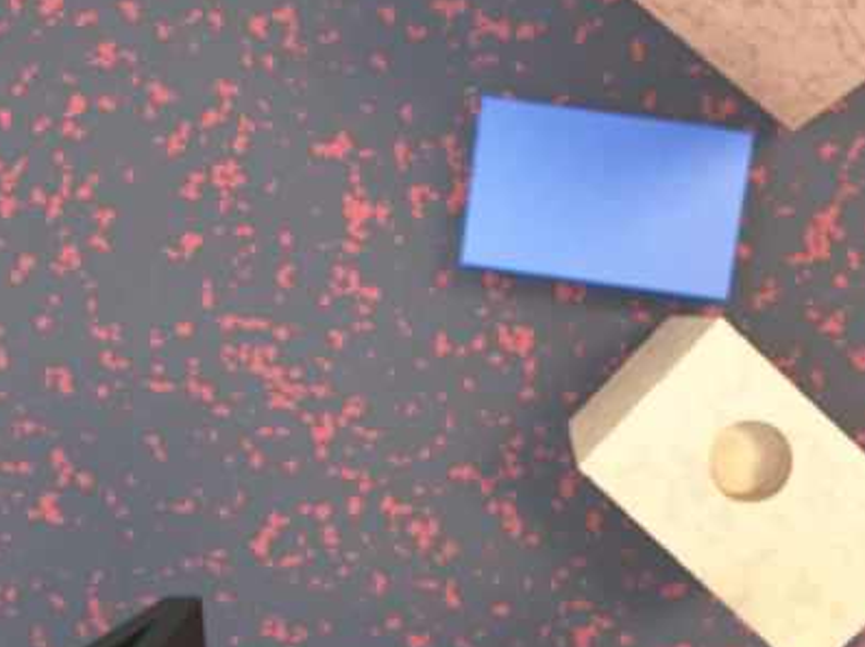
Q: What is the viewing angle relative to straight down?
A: 7 deg
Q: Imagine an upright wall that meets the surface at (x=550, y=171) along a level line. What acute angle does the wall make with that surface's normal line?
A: 0 deg
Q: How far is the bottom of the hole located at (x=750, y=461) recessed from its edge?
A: 1.0 cm
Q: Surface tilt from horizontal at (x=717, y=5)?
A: 90 deg
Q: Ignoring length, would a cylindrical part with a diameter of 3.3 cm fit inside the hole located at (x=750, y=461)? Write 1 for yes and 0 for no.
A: 0
